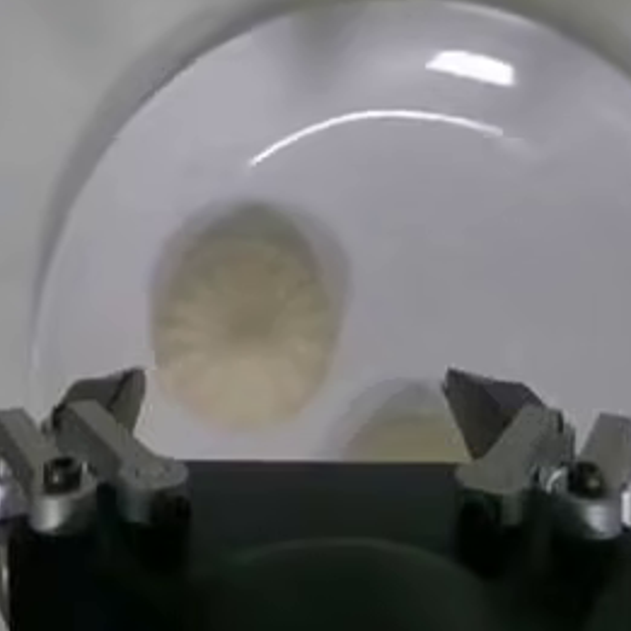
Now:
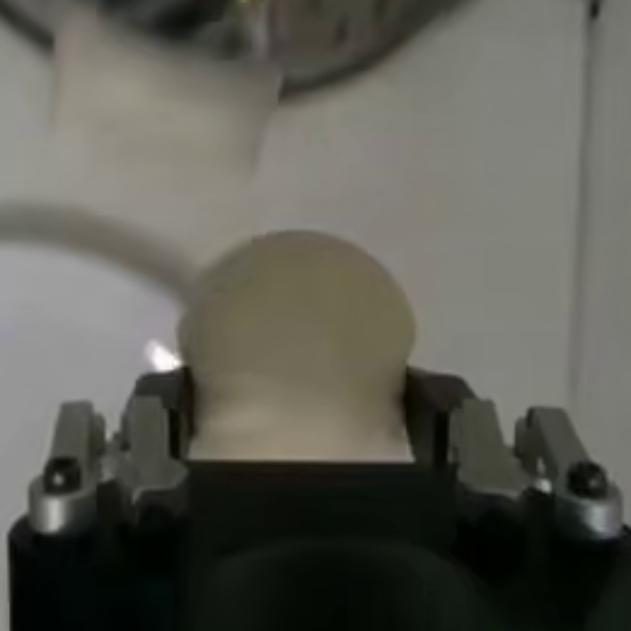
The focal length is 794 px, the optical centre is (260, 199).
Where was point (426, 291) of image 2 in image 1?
out of view
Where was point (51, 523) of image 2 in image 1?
on the gripper
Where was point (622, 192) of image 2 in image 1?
out of view
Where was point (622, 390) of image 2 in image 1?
out of view
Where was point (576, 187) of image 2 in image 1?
out of view
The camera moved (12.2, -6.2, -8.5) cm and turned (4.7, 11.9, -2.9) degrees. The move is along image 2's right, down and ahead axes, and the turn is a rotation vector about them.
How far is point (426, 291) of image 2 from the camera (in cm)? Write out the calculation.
In image 1: out of view, so can't triangulate
Depth by eye ≈ 51.3 cm
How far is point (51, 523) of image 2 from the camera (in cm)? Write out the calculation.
In image 1: it moves with the camera, so can't triangulate
Depth by eye ≈ 14.1 cm
